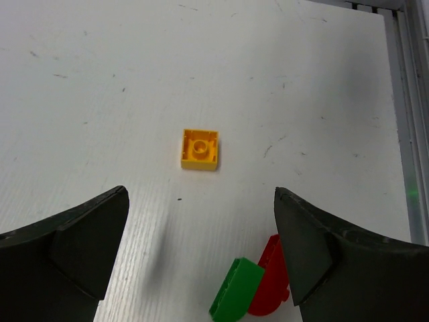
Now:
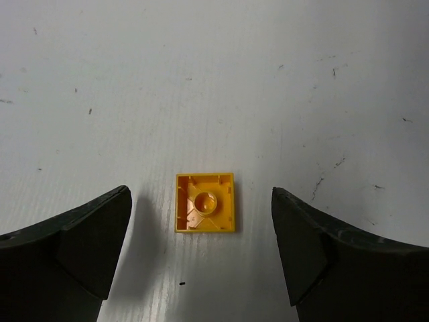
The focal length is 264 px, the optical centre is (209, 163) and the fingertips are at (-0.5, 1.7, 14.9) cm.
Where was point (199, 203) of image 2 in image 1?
[196, 146]
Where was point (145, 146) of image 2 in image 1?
[161, 115]
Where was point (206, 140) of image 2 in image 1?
[201, 116]
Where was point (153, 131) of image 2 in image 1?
[167, 107]
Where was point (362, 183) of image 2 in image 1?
[294, 151]
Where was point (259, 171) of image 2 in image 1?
[232, 138]
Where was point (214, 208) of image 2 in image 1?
[205, 151]
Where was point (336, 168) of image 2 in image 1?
[279, 141]
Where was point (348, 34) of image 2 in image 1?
[294, 64]
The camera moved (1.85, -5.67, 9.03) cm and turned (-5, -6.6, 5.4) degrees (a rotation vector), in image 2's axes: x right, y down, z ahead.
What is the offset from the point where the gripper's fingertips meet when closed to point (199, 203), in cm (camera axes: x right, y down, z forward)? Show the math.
Same point in image 1: (196, 146)
Lens distortion: small
Corrected for the turn = (196, 146) rotated by (5, 6.6, -5.4) degrees = (224, 123)
Disparity in y = 123 - 203 = -80 px
Pixels from centre = 123 - 163 = -40 px
Depth = (focal length * move down - pixels from centre * move ahead) / disparity = (264 * (-5.67) - (-40) * 9.03) / (-80) = (-1496.88 - (-361.2)) / (-80) = -1135.68 / (-80) = 14.2 cm
Right of the camera = (x - centre x) * depth / focal length = (199 - 209) * 14.2 / 264 = -0.5 cm
Down from the camera = (y - centre y) * depth / focal length = (203 - 163) * 14.2 / 264 = 2.2 cm
Offset = (right, down, depth) - fingertips = (-0.5, 2.2, 14.2) - (-0.5, 1.7, 14.9) = (0.0, 0.5, -0.7) cm
Would closing now pinch that exact spot? yes
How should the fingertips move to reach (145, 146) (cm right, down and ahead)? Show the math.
Same point in image 1: (161, 115)
Lens distortion: small
Corrected for the turn = (161, 115) rotated by (5, 6.6, -5.4) degrees = (186, 95)
Disparity in y = 95 - 146 = -51 px
Pixels from centre = 95 - 163 = -68 px
Depth = (focal length * move down - pixels from centre * move ahead) / disparity = (264 * (-5.67) - (-68) * 9.03) / (-51) = (-1496.88 - (-614.04)) / (-51) = -882.84 / (-51) = 17.3 cm
Right of the camera = (x - centre x) * depth / focal length = (145 - 209) * 17.3 / 264 = -4.2 cm
Down from the camera = (y - centre y) * depth / focal length = (146 - 163) * 17.3 / 264 = -1.1 cm
Offset = (right, down, depth) - fingertips = (-4.2, -1.1, 17.3) - (-0.5, 1.7, 14.9) = (-3.7, -2.8, 2.4) cm
Would closing now pinch that exact spot? no
